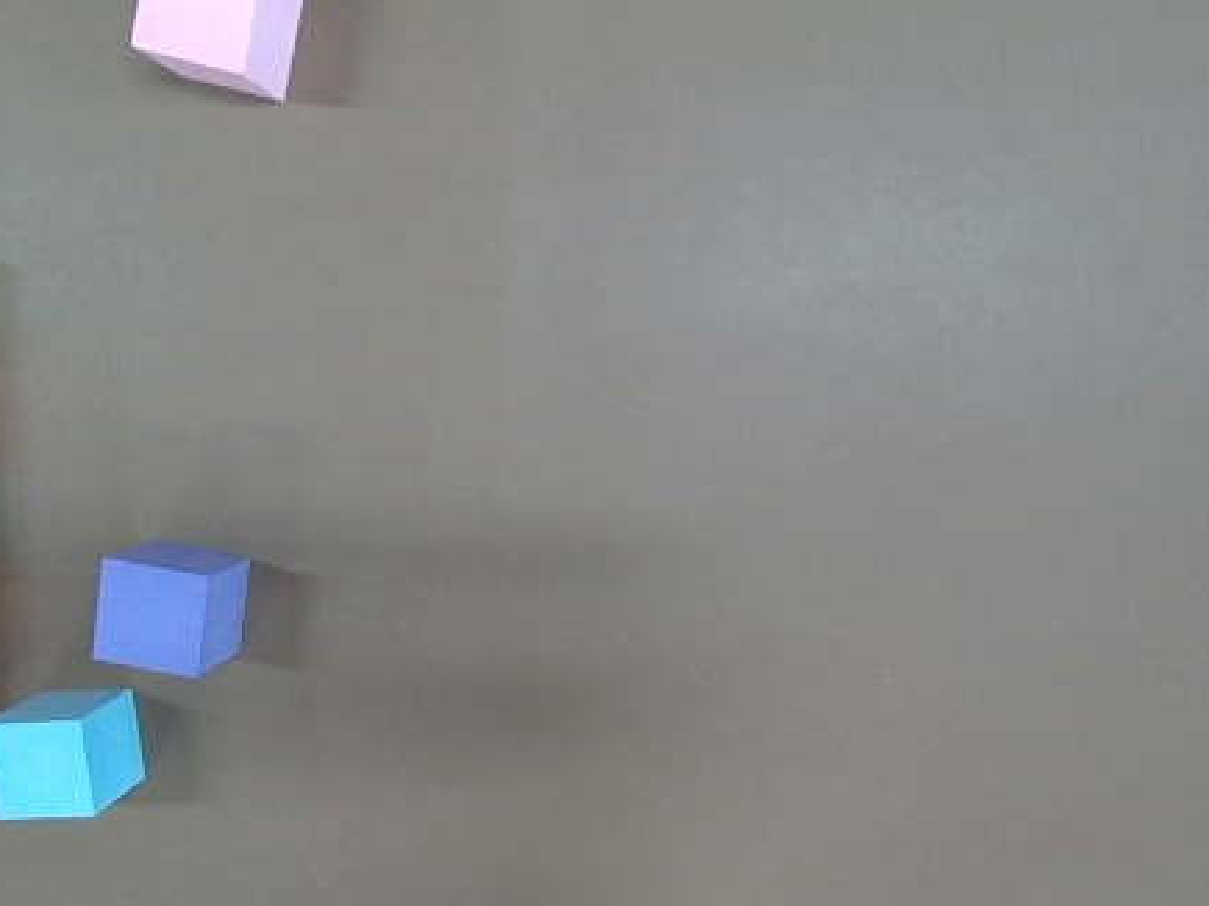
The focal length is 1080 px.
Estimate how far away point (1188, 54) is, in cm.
58.3
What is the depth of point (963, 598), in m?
0.640
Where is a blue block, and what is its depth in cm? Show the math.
Position in the image: (170, 607)
Endpoints: (98, 600), (244, 617)
Size in pixels = sqrt((244 - 98)**2 + (617 - 600)**2) = 147 px
Actual size ~ 7.9 cm
Depth = focal length * actual size / size in pixels = 1080 * 7.9 / 147 = 58.0 cm
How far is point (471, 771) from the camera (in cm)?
67.0
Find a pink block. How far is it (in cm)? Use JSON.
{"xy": [220, 9], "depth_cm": 53.9}
